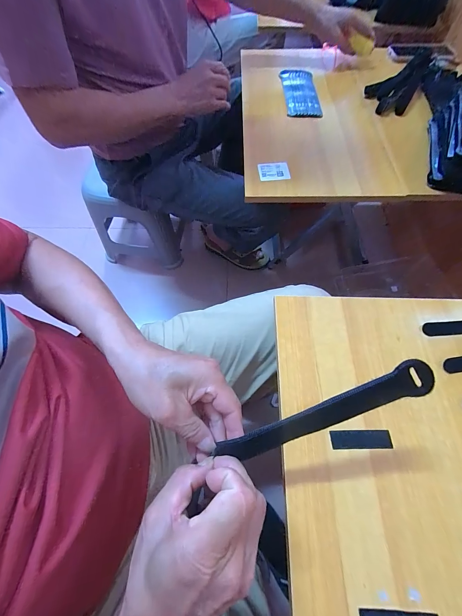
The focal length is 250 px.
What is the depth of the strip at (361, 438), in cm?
29.3
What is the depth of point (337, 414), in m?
0.214
